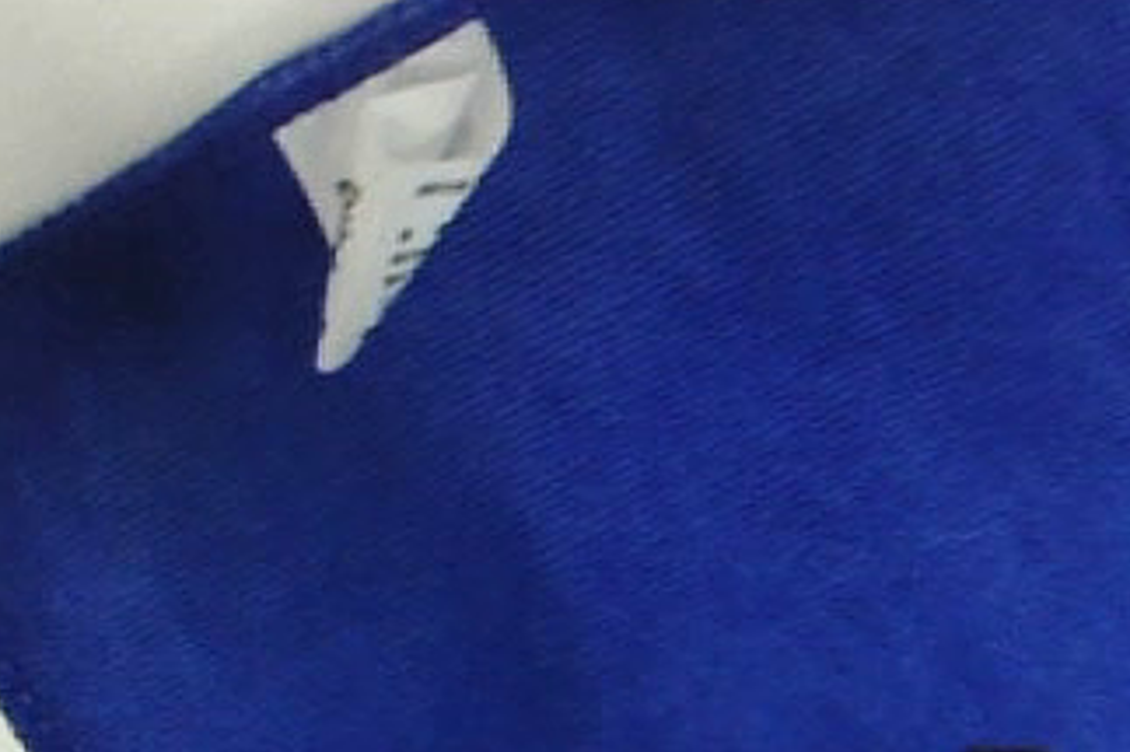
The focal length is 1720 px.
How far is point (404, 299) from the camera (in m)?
0.190
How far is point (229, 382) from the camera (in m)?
0.191
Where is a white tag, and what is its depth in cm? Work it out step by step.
Position in the image: (393, 155)
Endpoints: (294, 120), (442, 226)
Size in the image = √((442 − 294)² + (226 − 120)²) = 182 px
Real size ≈ 1.9 cm
Distance from the camera = focal length × real size / size in the image = 1720 × 1.9 / 182 = 18.0 cm
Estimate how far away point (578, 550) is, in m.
0.195
